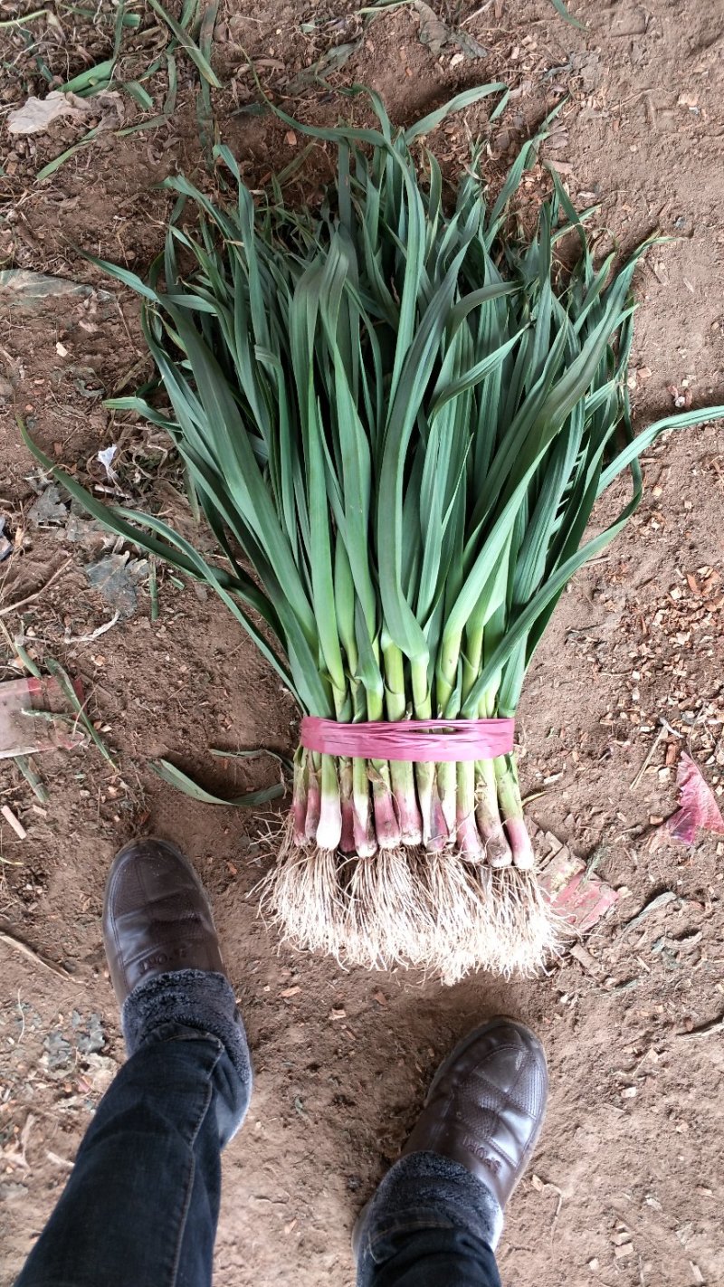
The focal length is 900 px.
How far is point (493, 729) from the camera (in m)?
0.67
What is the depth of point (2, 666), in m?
0.78
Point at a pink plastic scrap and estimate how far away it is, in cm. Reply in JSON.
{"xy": [576, 892], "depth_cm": 80.4}
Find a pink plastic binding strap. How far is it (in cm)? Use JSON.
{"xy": [408, 738], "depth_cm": 64.8}
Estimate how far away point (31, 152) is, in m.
0.78
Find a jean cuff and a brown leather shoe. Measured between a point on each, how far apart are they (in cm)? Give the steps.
Jean cuff: at (428, 1204), depth: about 74.4 cm
Brown leather shoe: at (488, 1104), depth: about 77.8 cm
Offset in the image plane: about 8.3 cm
Depth offset = 77.8 - 74.4 = 3.4 cm
Total distance = sqrt(offset in the image plane^2 + depth offset^2) = sqrt(8.3^2 + 3.4^2) = 9.0 cm
